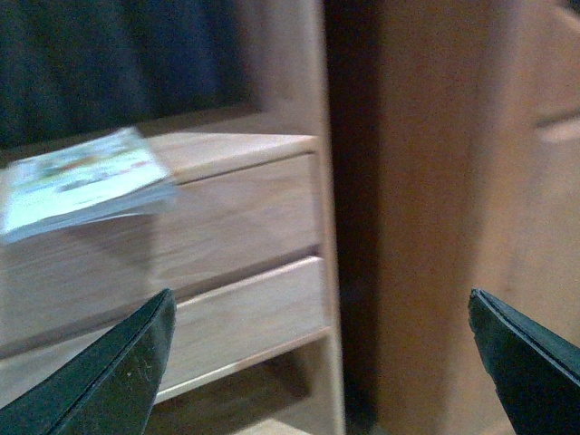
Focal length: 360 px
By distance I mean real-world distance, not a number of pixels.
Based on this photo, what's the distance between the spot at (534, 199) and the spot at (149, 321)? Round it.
I get 47cm.
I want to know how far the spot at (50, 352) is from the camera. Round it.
The camera is 40cm from the spot at (50, 352).
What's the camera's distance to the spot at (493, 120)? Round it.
Somewhere near 36cm.
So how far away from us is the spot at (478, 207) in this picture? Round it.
Maybe 41cm.
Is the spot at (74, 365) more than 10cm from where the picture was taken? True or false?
false
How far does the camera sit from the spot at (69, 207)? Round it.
Depth: 32cm.
